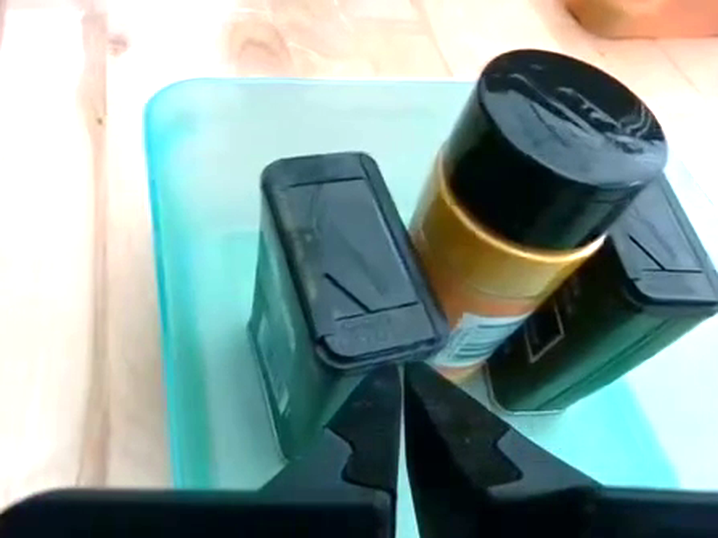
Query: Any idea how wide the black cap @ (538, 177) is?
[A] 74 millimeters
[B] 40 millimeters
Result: B
